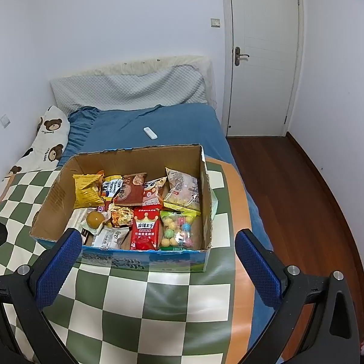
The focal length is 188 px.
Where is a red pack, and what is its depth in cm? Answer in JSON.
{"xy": [145, 232], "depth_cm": 36.8}
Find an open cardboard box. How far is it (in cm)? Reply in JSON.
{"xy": [50, 203], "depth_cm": 37.3}
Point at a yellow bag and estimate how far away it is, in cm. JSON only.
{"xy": [86, 188], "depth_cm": 40.6}
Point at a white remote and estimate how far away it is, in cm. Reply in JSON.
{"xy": [150, 132], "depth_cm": 136.1}
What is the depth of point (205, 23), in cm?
118.3
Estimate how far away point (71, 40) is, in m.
1.241
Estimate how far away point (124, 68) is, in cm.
146.0
